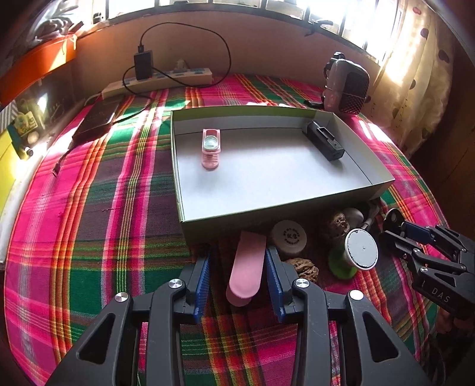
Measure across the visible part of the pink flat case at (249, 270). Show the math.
Real size ≈ 1.8 cm
Endpoints: (232, 266), (262, 273)
Apparent size = sqrt((262 - 232)^2 + (273 - 266)^2) = 31 px
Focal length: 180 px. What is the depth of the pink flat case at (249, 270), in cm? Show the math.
Depth = focal length * real size / apparent size = 180 * 1.8 / 31 = 10.5 cm
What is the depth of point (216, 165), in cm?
17.5
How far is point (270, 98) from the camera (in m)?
0.319
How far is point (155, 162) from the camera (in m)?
0.176
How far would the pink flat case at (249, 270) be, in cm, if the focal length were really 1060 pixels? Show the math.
Depth = focal length * real size / apparent size = 1060 * 1.8 / 31 = 61.5 cm
